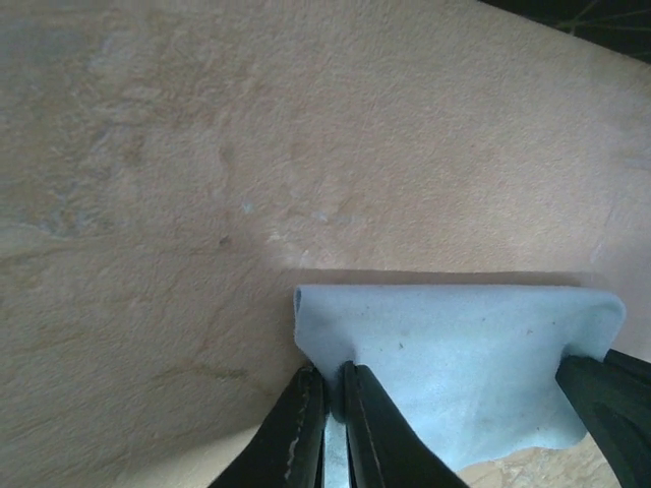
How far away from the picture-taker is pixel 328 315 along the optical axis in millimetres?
90

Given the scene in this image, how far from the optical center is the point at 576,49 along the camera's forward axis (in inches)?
3.93

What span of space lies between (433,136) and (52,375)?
0.293ft

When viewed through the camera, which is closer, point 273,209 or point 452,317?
point 273,209

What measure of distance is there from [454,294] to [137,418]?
0.080 meters

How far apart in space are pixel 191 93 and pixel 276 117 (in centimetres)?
1.5

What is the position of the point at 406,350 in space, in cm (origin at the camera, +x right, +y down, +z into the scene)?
(2.1, 2.8, 10.5)

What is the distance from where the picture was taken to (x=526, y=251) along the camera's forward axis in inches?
4.60

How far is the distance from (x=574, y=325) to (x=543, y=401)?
32mm

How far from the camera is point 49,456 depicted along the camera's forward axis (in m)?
0.075

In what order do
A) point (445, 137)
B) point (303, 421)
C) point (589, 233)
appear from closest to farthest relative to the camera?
point (303, 421) < point (445, 137) < point (589, 233)

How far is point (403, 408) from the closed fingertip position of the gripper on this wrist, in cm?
3.0

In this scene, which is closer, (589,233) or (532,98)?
(532,98)

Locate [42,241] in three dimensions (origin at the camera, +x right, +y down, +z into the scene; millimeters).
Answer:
(-46, -1, 63)

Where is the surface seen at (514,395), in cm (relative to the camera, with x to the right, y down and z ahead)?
(6.5, 5.2, 13.7)

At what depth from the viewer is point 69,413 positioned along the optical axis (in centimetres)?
7.4

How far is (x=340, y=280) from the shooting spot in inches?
3.58

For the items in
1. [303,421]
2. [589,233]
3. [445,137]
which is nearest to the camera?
[303,421]

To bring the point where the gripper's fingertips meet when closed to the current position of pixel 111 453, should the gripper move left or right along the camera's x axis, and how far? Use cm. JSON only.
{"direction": "left", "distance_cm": 4.5}

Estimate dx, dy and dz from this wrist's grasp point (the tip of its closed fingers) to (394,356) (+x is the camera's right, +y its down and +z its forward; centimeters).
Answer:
(1.6, -0.5, 0.8)

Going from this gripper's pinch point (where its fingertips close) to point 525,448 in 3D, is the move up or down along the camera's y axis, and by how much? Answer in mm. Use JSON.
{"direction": "down", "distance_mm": 48}

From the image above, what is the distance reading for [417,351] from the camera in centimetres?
10.6

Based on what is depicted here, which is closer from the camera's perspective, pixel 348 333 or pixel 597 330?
pixel 348 333

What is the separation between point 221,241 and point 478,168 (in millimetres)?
65

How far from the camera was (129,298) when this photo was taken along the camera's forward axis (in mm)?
72

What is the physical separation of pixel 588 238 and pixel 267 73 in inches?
4.58

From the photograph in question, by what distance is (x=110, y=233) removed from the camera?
0.067 m
